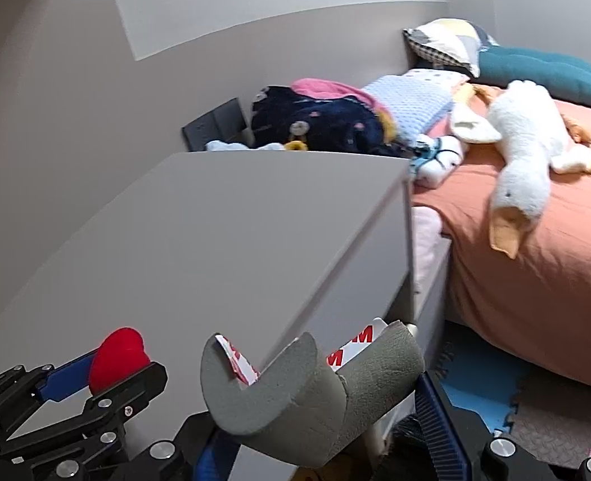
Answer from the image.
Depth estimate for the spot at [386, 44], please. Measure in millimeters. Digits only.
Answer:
1364
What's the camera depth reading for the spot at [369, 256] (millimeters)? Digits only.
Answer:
357
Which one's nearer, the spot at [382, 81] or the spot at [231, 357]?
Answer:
spot at [231, 357]
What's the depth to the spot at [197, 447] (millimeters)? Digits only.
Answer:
76
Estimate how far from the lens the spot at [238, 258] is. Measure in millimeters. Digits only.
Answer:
332
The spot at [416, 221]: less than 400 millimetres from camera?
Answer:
no
